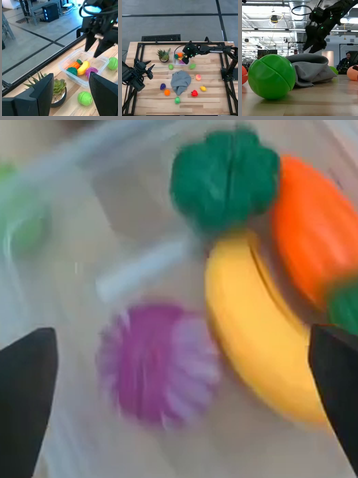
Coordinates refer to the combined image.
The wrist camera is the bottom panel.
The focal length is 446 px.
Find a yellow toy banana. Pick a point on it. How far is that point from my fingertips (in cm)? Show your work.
Where the fingertips would meet: pixel (185, 341), depth ≈ 10.9 cm
Yellow toy banana: pixel (259, 339), depth ≈ 18.2 cm
Forward = object depth - fingertip depth = 18.2 - 10.9 = 7.3 cm
Right of the fingertips ≈ 3.7 cm
Down from the fingertips ≈ 1.2 cm
Total distance = sqrt(forward^2 + right^2 + down^2) = sqrt(7.3^2 + 3.7^2 + 1.2^2) = 8.3 cm
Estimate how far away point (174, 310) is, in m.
0.192
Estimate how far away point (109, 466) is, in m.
0.212
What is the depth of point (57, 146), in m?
0.271
